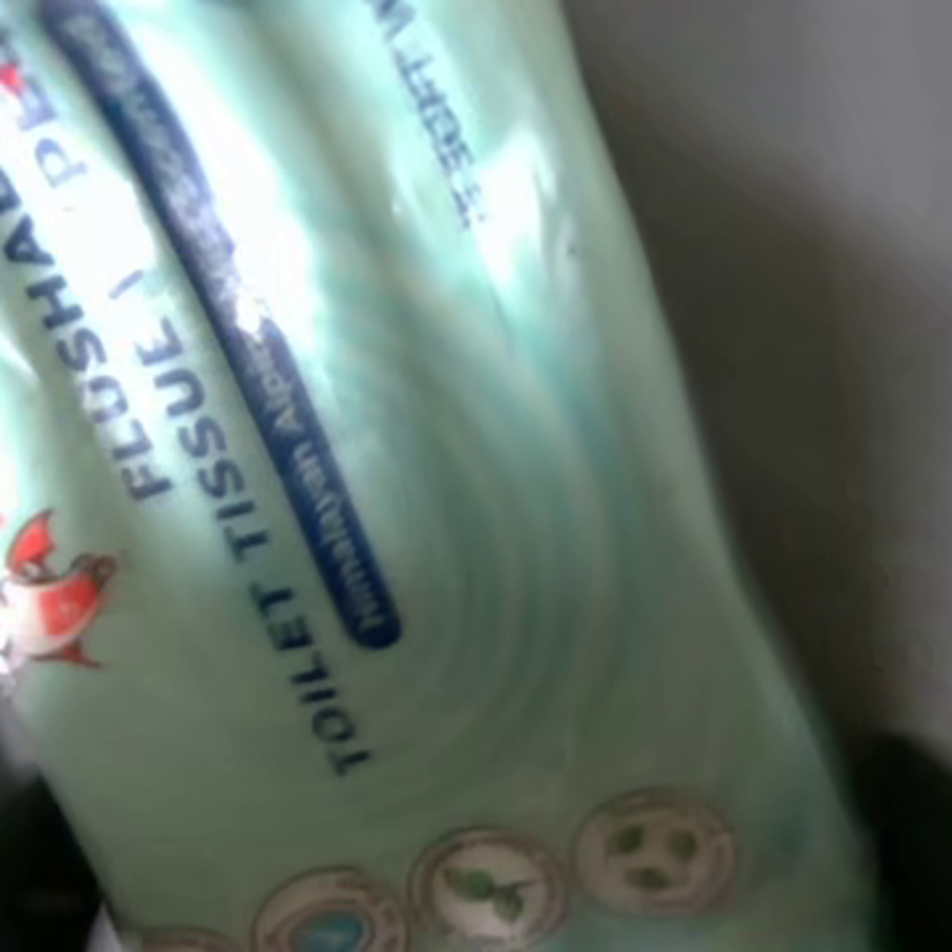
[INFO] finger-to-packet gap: 0.064m
